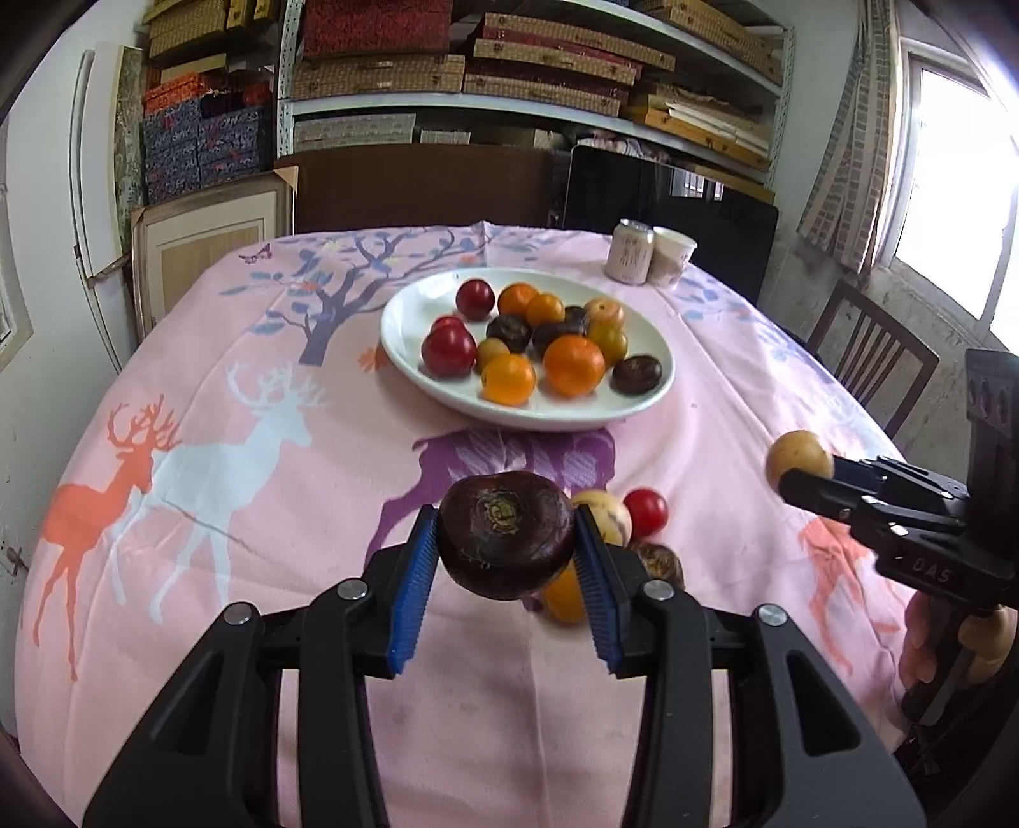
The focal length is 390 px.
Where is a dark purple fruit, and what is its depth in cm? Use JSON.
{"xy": [505, 542], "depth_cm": 10.4}
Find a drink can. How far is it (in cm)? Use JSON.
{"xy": [630, 249], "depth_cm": 50.8}
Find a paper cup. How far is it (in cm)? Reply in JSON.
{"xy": [671, 256], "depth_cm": 51.4}
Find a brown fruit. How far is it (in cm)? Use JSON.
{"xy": [659, 563], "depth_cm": 18.2}
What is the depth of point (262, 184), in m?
0.862
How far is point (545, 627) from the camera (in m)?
0.173
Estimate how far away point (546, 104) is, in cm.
95.6
